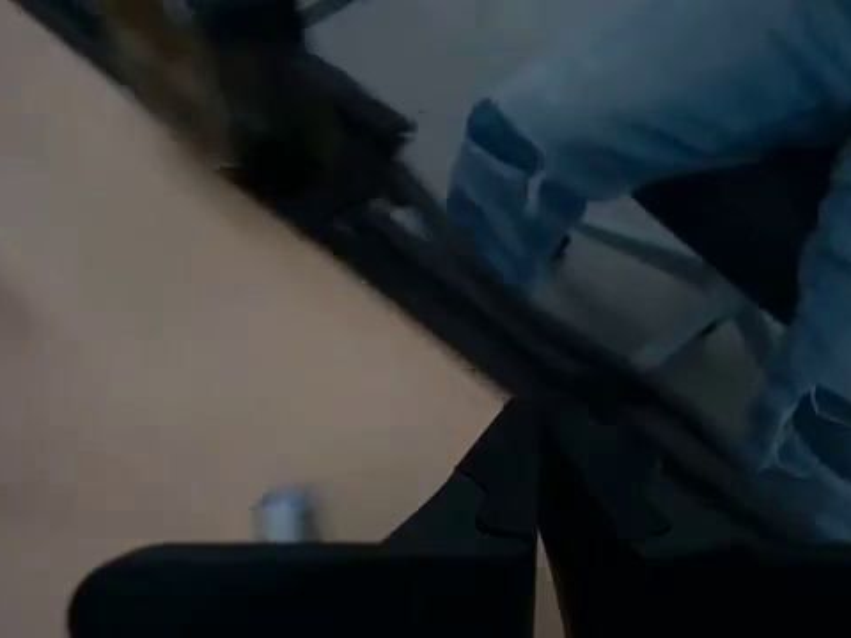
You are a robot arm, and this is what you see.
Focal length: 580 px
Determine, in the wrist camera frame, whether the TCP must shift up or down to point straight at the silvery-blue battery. down
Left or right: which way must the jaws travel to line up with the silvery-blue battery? left
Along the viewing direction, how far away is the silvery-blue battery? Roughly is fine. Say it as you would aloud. eleven centimetres
